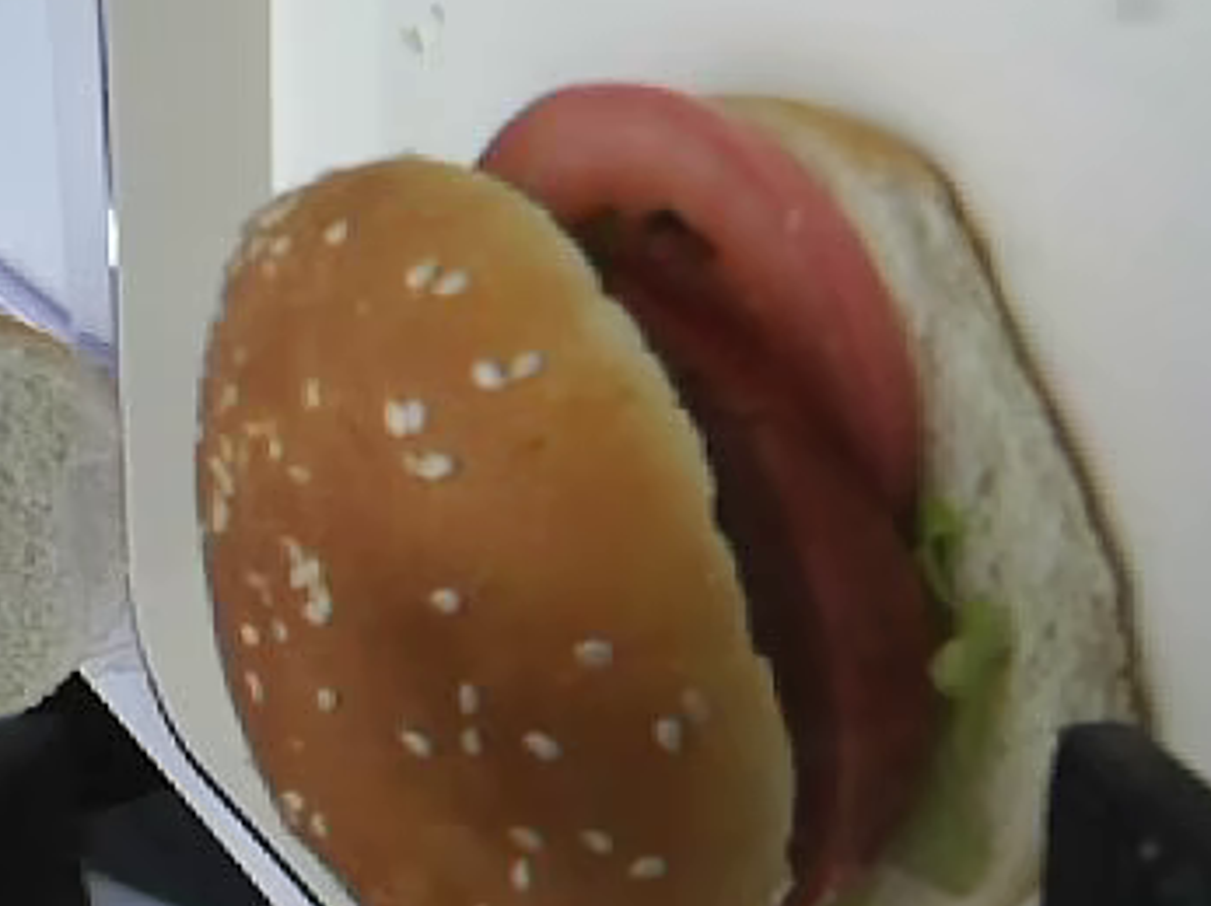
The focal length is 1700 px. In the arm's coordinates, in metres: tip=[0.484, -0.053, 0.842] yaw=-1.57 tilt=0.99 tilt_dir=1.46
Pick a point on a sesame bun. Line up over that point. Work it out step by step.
Sesame bun: at (505, 694)
Where the gripper would land: (1078, 668)
Error right in the image ≈ -0.018 m
Error up in the image ≈ 0.003 m
Image right, in the arm's axes = (cos(yaw), sin(yaw)) = (cos(-1.57), sin(-1.57)) = (0.001, -1.000)
Image up, in the arm's axes = (-sin(yaw), cos(yaw)) = (1.000, 0.001)
Move = error right × image right + error up × image up = -0.018 × (0.001, -1.000) + 0.003 × (1.000, 0.001) = (0.003, 0.018) m
New position = tip + move = (0.484, -0.053) + (0.003, 0.018) = (0.487, -0.035) m
Length of the move = √(0.003² + 0.018²) = 0.018 m
Lined up before the move (within 0.02 m)? 0.018 < 0.02, so yes
